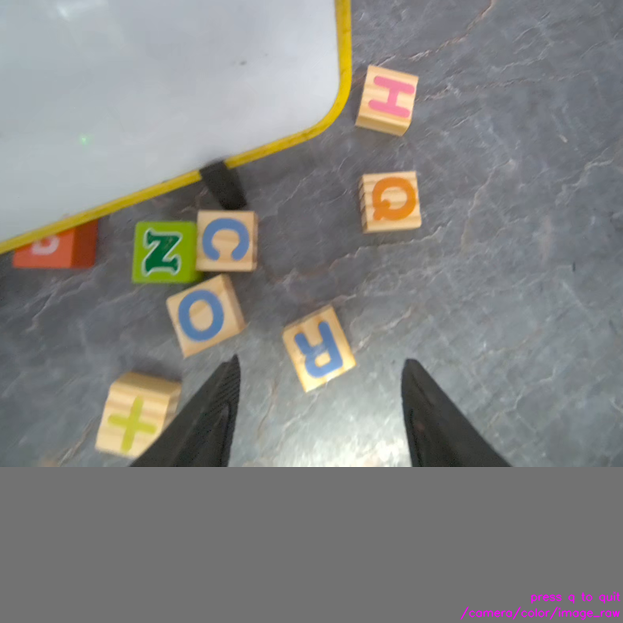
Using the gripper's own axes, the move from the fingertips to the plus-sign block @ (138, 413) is 3 inches to the left, 2 inches down and 1 inch forward.
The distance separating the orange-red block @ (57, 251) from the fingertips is 6 inches.
